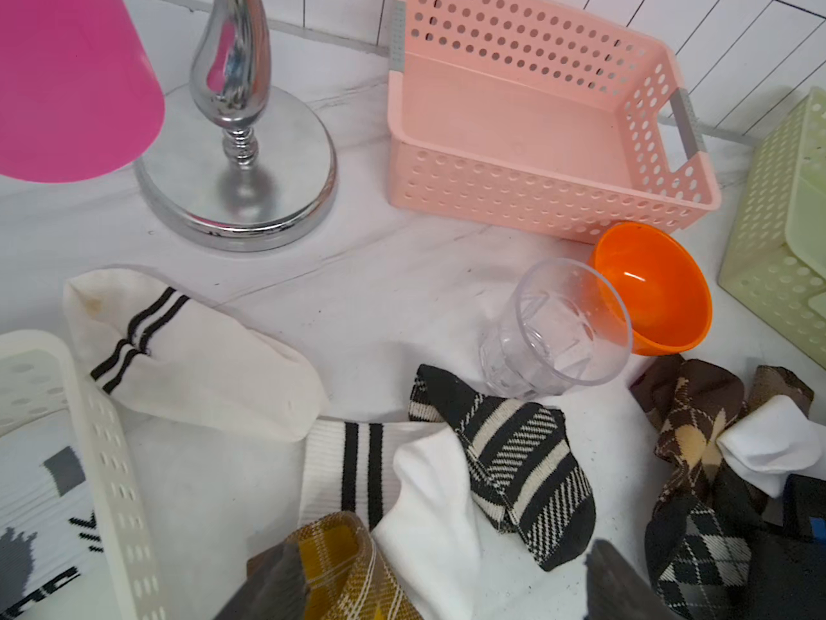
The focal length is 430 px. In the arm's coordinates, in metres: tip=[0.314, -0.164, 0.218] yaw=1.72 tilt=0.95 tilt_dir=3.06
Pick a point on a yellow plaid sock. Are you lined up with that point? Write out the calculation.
Yellow plaid sock: at (358, 602)
Spot straight below the gripper: (336, 544)
Gap right in the picture ≈ 0.008 m
Gap up in the picture ≈ -0.022 m
Picture right, in the arm's axes = (cos(yaw), sin(yaw)) = (cos(1.72), sin(1.72)) = (-0.149, 0.989)
Picture up, in the arm's axes = (-sin(yaw), cos(yaw)) = (-0.989, -0.149)
Move = gap right × picture right + gap up × picture up = 0.008 × (-0.149, 0.989) + (-0.022) × (-0.989, -0.149) = (0.021, 0.011) m
Goal = tip + move = (0.314, -0.164) + (0.021, 0.011) = (0.335, -0.153) m
Length of the move = √(0.021² + 0.011²) = 0.024 m
Lined up (within 0.02 m)? 0.024 ≥ 0.02, so no
